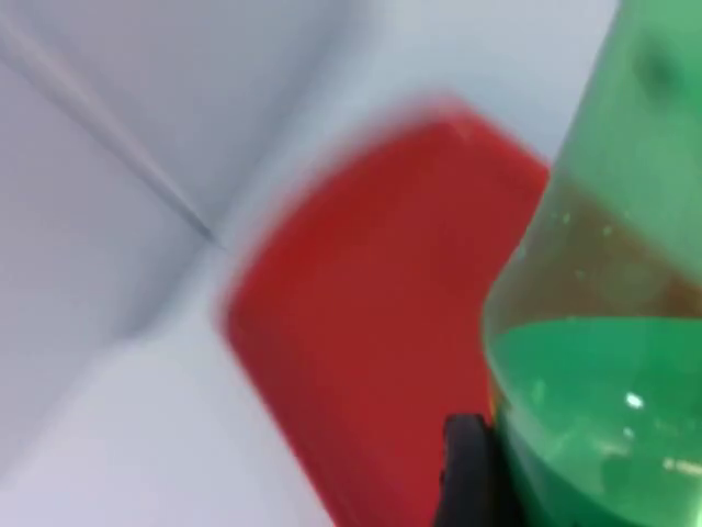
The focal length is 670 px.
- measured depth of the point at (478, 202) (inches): 18.9
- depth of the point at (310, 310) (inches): 19.5
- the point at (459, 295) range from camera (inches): 18.0
